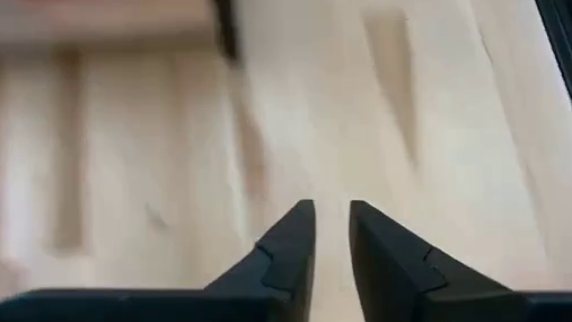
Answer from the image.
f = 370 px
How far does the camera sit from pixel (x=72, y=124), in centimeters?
It's roughly 23 cm from the lens.

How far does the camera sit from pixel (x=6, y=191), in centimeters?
It's roughly 22 cm from the lens.

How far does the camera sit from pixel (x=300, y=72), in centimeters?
It's roughly 25 cm from the lens.

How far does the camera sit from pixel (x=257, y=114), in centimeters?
It's roughly 24 cm from the lens.

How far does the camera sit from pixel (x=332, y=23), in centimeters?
It's roughly 26 cm from the lens.

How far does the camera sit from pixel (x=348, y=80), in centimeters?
It's roughly 25 cm from the lens.

